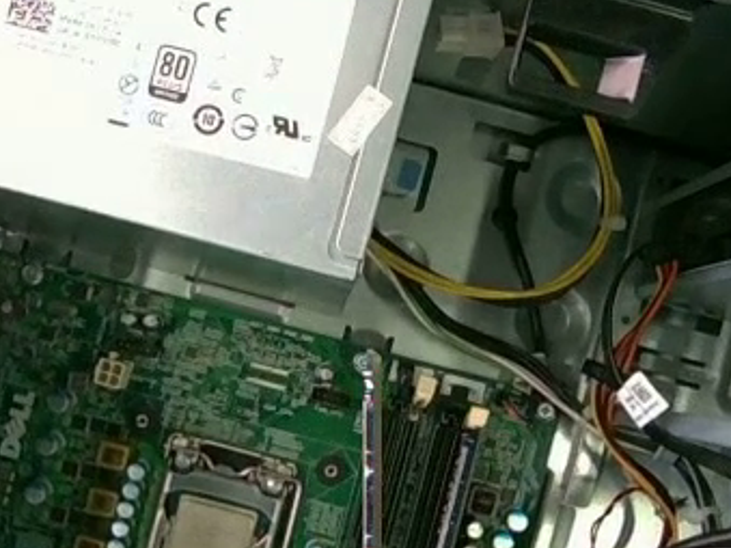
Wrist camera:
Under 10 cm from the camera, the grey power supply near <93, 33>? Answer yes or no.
No.
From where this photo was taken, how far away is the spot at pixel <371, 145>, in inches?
7.6 in.
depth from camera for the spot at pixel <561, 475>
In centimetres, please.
33.3 cm.
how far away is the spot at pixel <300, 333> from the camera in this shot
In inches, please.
12.9 in.
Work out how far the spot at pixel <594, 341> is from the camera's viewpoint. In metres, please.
0.340 m.
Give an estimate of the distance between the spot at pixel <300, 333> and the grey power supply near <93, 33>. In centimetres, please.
16.1 cm.
